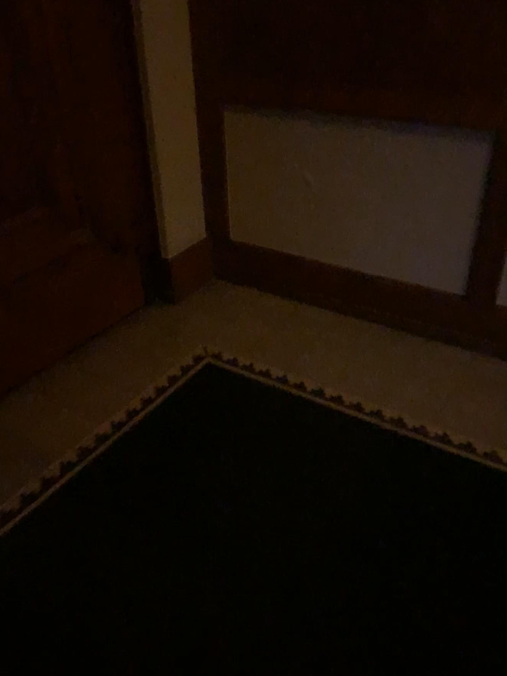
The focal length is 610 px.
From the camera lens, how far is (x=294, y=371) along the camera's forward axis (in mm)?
2458

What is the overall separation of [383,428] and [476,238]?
0.82 meters

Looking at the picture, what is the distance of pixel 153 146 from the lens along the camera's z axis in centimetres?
254

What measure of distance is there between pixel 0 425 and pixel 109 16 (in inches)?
61.5

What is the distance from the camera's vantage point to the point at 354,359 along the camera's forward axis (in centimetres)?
251

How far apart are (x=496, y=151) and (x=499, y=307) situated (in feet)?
1.98

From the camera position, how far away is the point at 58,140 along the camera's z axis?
7.19ft

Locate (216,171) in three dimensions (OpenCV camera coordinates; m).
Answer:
(-0.17, -0.78, 2.85)

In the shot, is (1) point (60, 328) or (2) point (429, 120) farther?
(1) point (60, 328)

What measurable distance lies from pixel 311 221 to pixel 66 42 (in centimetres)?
120

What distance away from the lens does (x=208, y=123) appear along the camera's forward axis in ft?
8.96

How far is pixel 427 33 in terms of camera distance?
6.74 feet

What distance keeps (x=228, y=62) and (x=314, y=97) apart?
1.40 feet

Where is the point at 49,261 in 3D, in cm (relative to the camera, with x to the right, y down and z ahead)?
(-77, -29, 231)

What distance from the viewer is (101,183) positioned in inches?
95.9

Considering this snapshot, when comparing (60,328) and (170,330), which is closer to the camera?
(60,328)

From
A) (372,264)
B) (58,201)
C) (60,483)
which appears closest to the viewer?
(60,483)

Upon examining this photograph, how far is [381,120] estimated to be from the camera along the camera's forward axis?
229 cm

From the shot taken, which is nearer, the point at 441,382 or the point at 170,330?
the point at 441,382

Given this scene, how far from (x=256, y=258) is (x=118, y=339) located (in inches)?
30.4

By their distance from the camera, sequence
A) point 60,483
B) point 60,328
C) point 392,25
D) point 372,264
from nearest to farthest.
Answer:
point 60,483 → point 392,25 → point 60,328 → point 372,264

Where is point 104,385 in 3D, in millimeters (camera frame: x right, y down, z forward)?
(-586, 186, 2398)

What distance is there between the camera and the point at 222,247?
3.03 meters
